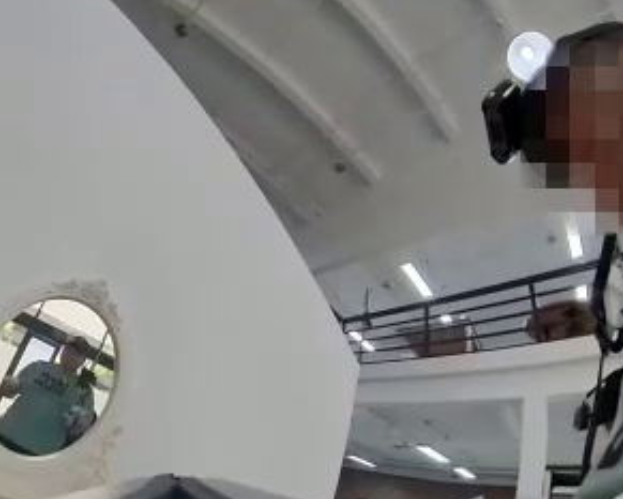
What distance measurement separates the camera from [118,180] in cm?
120.2

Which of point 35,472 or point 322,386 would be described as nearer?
point 35,472

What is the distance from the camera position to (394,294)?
24.417ft

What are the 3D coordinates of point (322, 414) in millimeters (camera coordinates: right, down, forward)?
(112, 924, 1771)

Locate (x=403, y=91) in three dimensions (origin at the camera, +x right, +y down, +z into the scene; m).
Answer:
(1.574, -2.513, 5.467)

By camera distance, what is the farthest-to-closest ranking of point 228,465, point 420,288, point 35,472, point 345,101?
1. point 420,288
2. point 345,101
3. point 228,465
4. point 35,472

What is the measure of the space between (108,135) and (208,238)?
0.666 meters

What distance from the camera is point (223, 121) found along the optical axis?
5.791m

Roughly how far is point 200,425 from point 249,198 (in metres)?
1.239

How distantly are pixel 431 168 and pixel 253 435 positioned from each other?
571.9cm

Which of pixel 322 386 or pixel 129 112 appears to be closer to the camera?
pixel 129 112

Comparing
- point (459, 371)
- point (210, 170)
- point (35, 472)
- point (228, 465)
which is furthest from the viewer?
point (459, 371)

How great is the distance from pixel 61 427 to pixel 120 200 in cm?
93.2

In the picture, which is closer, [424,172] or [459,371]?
[459,371]

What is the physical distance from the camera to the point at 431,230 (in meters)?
5.774

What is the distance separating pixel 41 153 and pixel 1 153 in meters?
0.162

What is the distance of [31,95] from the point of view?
100.9 centimetres

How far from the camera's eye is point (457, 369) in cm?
353.9

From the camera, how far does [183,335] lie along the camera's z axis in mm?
1195

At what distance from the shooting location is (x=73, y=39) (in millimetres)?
1303

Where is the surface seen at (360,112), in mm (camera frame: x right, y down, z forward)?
(911, -2297, 5799)

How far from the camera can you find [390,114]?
5.772 metres

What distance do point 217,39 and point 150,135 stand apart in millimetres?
4221
